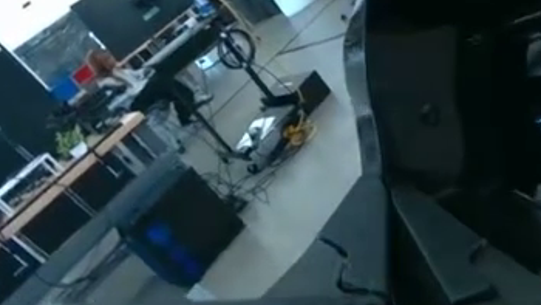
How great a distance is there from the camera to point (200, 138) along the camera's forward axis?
4.124 m

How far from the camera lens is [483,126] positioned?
5.29 inches

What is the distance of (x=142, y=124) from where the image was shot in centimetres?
330.2

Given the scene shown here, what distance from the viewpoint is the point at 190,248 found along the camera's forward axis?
9.291 ft

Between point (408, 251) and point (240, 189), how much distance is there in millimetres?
3305

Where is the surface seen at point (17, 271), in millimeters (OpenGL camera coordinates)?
(-1319, -622, -2929)

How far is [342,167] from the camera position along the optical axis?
2.765 meters

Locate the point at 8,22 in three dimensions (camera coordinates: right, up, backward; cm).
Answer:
(-203.8, 103.5, -420.0)

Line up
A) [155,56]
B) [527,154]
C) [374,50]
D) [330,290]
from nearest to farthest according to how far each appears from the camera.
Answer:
[330,290] < [374,50] < [527,154] < [155,56]

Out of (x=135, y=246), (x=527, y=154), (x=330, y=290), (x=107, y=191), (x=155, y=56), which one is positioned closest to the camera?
(x=330, y=290)

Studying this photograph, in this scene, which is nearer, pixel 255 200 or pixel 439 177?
pixel 439 177

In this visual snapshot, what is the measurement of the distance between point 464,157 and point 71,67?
4242 mm

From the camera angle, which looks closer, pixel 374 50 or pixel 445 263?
pixel 445 263

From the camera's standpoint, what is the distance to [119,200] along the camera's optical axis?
3.089 meters

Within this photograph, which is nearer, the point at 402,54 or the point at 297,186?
the point at 402,54

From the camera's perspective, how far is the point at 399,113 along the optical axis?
0.394 feet

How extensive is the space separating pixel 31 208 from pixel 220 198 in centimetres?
94.8

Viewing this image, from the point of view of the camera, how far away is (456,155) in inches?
5.10

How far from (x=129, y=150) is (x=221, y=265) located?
0.984 m

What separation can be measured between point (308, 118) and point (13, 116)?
89.01 inches

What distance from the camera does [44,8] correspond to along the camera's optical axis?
14.123 ft

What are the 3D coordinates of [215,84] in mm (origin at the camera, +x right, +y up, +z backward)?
(-447, 583, -4335)

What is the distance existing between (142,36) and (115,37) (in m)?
0.170
